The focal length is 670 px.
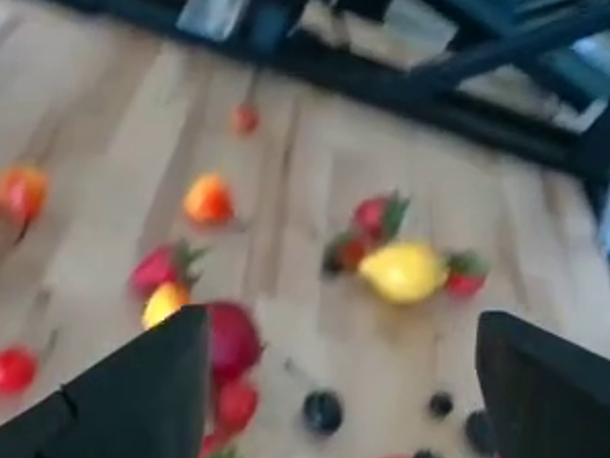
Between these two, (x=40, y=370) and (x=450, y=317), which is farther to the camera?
(x=450, y=317)

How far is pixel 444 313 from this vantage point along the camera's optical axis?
1.644ft

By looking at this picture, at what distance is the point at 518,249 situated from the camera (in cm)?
58.7

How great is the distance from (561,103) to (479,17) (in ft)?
0.46

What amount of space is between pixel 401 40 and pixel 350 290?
0.42m

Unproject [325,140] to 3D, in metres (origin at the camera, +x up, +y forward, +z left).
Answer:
(0.080, 0.606, -0.018)

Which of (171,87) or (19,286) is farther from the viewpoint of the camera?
(171,87)

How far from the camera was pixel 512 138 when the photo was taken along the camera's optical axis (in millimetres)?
696

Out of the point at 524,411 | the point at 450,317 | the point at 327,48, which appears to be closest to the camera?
the point at 524,411

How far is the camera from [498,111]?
71.0 cm

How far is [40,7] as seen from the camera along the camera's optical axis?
1.969 feet

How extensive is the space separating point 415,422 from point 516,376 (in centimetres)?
34.8

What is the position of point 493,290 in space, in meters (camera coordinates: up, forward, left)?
(-0.049, 0.538, -0.151)

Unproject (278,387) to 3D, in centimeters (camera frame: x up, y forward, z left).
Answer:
(-9.6, 40.7, 1.7)

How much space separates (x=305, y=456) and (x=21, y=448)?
0.34m

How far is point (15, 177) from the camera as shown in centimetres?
41.7

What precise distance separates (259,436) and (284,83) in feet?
1.24

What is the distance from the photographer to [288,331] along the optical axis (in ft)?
1.44

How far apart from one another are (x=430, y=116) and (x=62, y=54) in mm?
355

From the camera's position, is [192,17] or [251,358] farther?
[192,17]

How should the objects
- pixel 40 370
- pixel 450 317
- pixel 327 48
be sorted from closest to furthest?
pixel 40 370 → pixel 450 317 → pixel 327 48

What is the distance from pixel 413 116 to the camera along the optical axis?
67.3 cm

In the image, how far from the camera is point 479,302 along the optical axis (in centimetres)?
52.2
